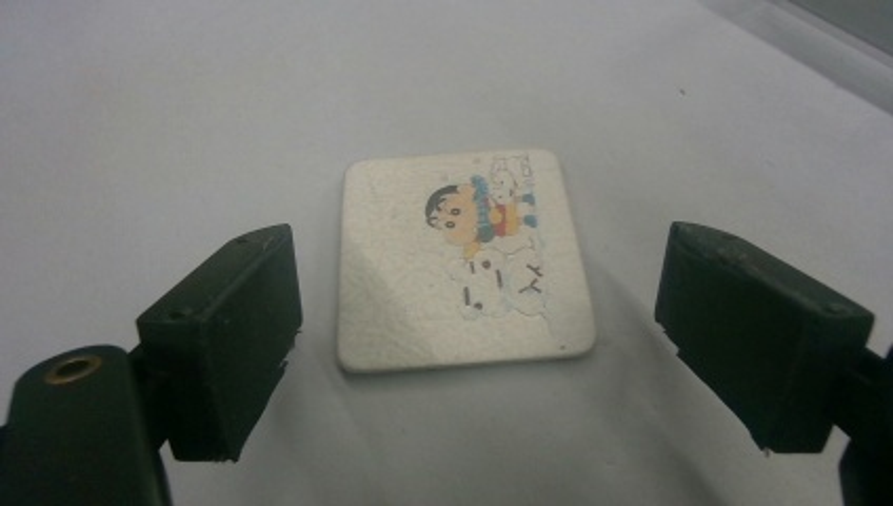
the card @ x=466, y=292 width (real):
55 millimetres
the card @ x=466, y=292 depth:
103 millimetres
